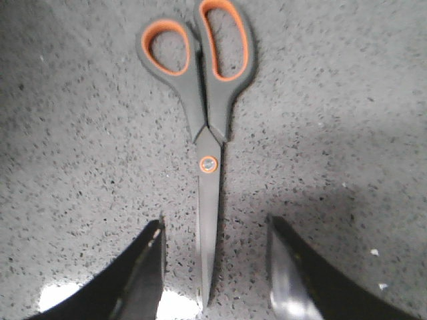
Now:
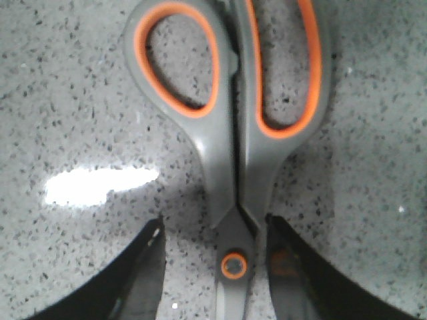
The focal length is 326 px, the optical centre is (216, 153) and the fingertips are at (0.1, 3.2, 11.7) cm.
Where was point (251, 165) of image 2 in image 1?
[213, 98]
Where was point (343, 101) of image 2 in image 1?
[268, 64]
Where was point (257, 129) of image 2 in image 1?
[214, 77]
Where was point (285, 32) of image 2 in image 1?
[228, 33]
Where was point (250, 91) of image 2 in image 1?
[208, 58]
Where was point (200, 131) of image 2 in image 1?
[180, 83]
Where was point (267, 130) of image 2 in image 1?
[221, 78]
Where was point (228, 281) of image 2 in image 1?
[205, 174]
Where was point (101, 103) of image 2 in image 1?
[122, 82]
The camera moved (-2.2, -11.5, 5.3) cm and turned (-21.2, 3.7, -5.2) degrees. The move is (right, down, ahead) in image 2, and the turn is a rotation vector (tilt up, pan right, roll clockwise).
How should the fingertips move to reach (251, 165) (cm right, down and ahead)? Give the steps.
In image 1: (213, 98)
Lens distortion: small
With the camera's turn undone = (213, 98) rotated by (21.2, -3.7, 5.2) degrees = (202, -42)
Parallax in y = -42 - 165 = -207 px
Pixels from centre = -42 - 153 = -195 px
Depth = (focal length * move down - pixels from centre * move ahead) / parallax = (326 * (-11.5) - (-195) * 5.3) / (-207) = (-3749 - (-1033.5)) / (-207) = -2715.5 / (-207) = 13.1 cm
Right of the camera = (x - centre x) * depth / focal length = (251 - 216) * 13.1 / 326 = 1.4 cm
Down from the camera = (y - centre y) * depth / focal length = (165 - 153) * 13.1 / 326 = 0.5 cm
Offset = (right, down, depth) - fingertips = (1.4, 0.5, 13.1) - (0.1, 3.2, 11.7) = (1.3, -2.7, 1.4) cm
Is that point where the fingertips would close? no
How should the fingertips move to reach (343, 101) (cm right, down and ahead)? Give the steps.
In image 1: (268, 64)
Lens distortion: small
With the camera's turn undone = (268, 64) rotated by (21.2, -3.7, 5.2) degrees = (270, -80)
Parallax in y = -80 - 101 = -181 px
Pixels from centre = -80 - 153 = -233 px
Depth = (focal length * move down - pixels from centre * move ahead) / parallax = (326 * (-11.5) - (-233) * 5.3) / (-181) = (-3749 - (-1234.9)) / (-181) = -2514.1 / (-181) = 13.9 cm
Right of the camera = (x - centre x) * depth / focal length = (343 - 216) * 13.9 / 326 = 5.4 cm
Down from the camera = (y - centre y) * depth / focal length = (101 - 153) * 13.9 / 326 = -2.2 cm
Offset = (right, down, depth) - fingertips = (5.4, -2.2, 13.9) - (0.1, 3.2, 11.7) = (5.3, -5.4, 2.2) cm
Is that point where the fingertips would close? no
